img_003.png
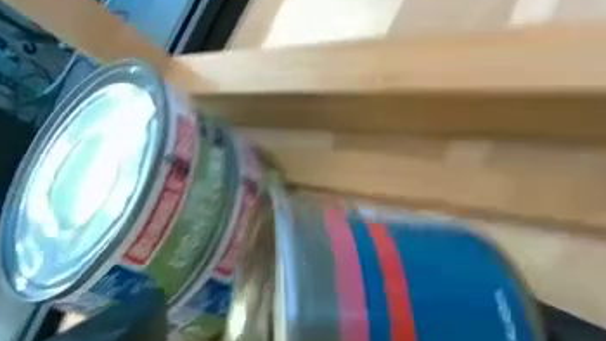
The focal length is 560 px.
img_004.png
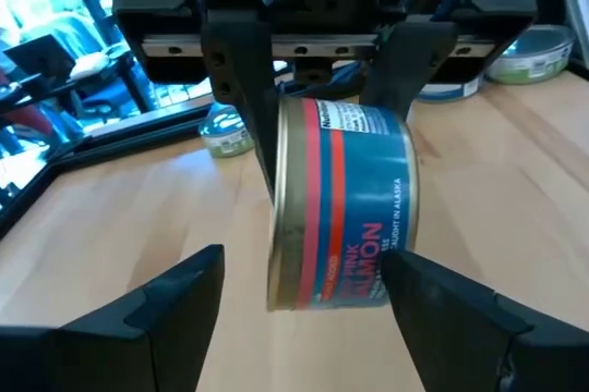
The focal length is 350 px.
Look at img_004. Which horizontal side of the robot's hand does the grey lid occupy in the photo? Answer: right
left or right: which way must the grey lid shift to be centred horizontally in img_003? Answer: right
